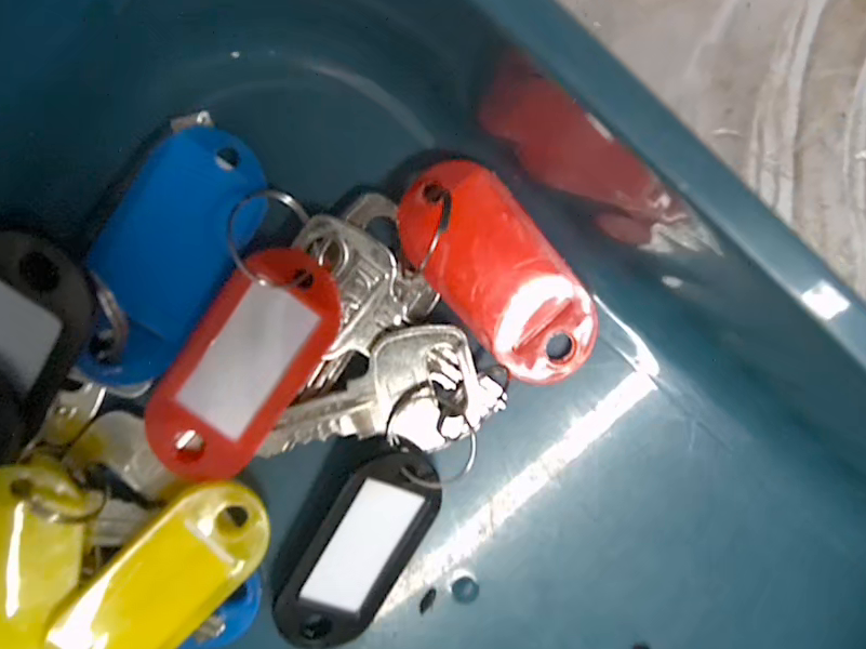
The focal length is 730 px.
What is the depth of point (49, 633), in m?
0.134
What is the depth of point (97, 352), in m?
0.133
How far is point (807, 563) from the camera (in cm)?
16.6
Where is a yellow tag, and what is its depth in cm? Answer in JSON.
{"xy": [189, 559], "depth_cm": 14.0}
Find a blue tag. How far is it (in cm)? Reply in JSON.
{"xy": [160, 262], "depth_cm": 12.9}
